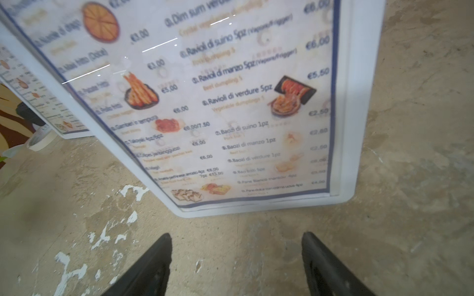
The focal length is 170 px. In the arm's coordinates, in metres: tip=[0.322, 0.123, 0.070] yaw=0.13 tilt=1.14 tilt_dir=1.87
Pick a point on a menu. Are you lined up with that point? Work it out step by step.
Menu: at (206, 80)
Where the gripper would land if lowered vertically: (260, 256)
Offset right in the image ≈ 0.003 m
Offset up in the image ≈ 0.061 m
Image right, in the arm's axes = (cos(yaw), sin(yaw)) = (cos(0.13), sin(0.13)) = (0.992, 0.130)
Image up, in the arm's axes = (-sin(yaw), cos(yaw)) = (-0.130, 0.992)
Move = offset right * image right + offset up * image up = 0.003 * (0.992, 0.130) + 0.061 * (-0.130, 0.992) = (-0.005, 0.061) m
New position = tip + move = (0.322, 0.123) + (-0.005, 0.061) = (0.317, 0.184) m
Distance to move = sqrt((-0.005)^2 + 0.061^2) = 0.061 m
Lined up (within 0.02 m)? 0.061 >= 0.02, so no
